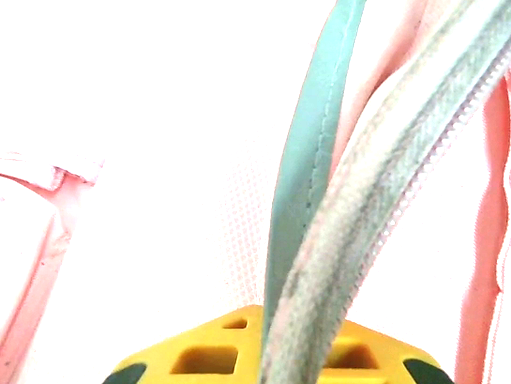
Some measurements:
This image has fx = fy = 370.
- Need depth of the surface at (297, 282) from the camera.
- ~0.060 m
